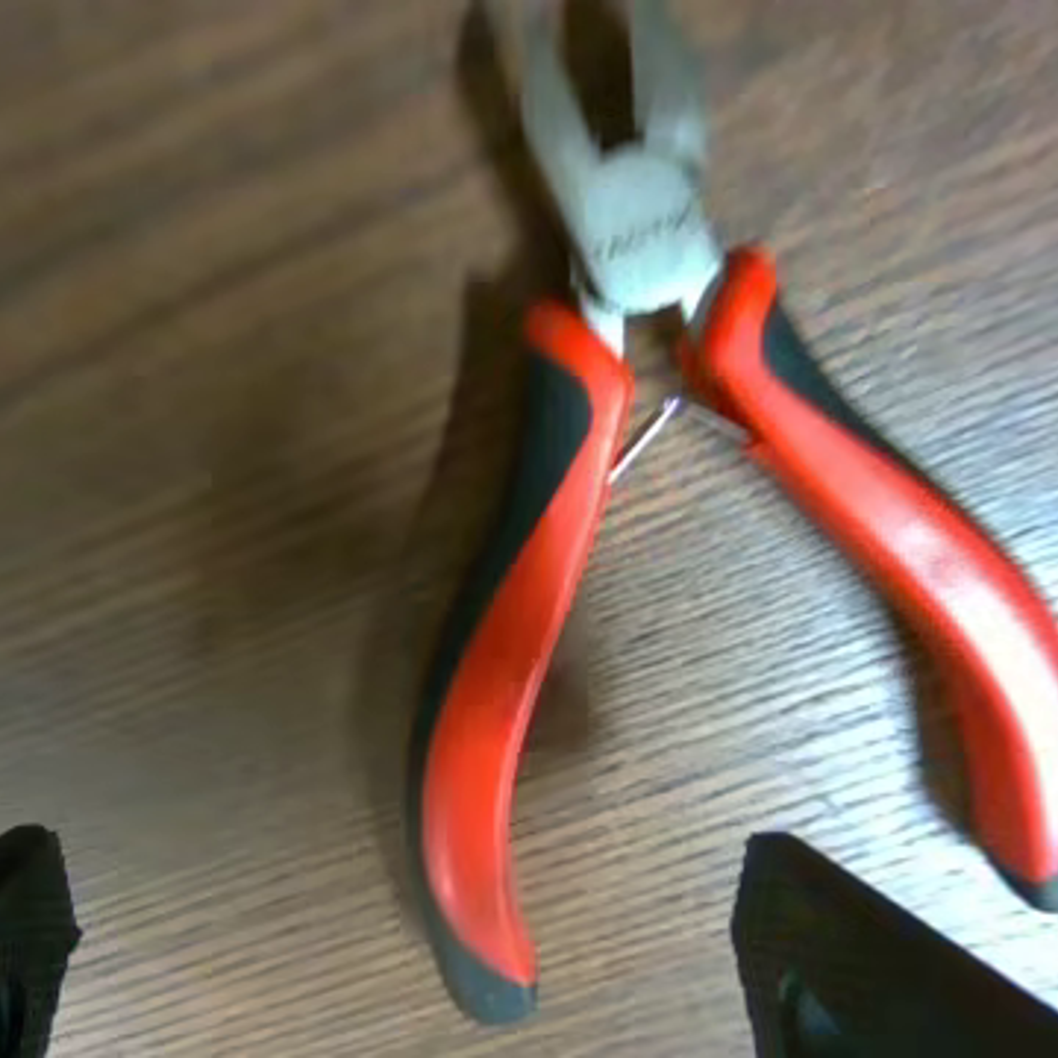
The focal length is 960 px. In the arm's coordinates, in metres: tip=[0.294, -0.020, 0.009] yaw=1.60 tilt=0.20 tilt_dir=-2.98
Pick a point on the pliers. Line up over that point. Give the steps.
Pliers: pixel (656, 265)
Spot straight below the gripper: (395, 779)
Gap right in the picture ≈ 0.025 m
Gap up in the picture ≈ 0.059 m
Picture right, in the arm's axes = (cos(yaw), sin(yaw)) = (cos(1.60), sin(1.60)) = (-0.029, 1.000)
Picture up, in the arm's axes = (-sin(yaw), cos(yaw)) = (-1.000, -0.029)
Move = gap right × picture right + gap up × picture up = 0.025 × (-0.029, 1.000) + 0.059 × (-1.000, -0.029) = (-0.060, 0.023) m
New position = tip + move = (0.294, -0.020) + (-0.060, 0.023) = (0.234, 0.003) m
Distance to move = √((-0.060)² + 0.023²) = 0.064 m
Lined up to begin with (within 0.02 m)? 0.064 ≥ 0.02, so no
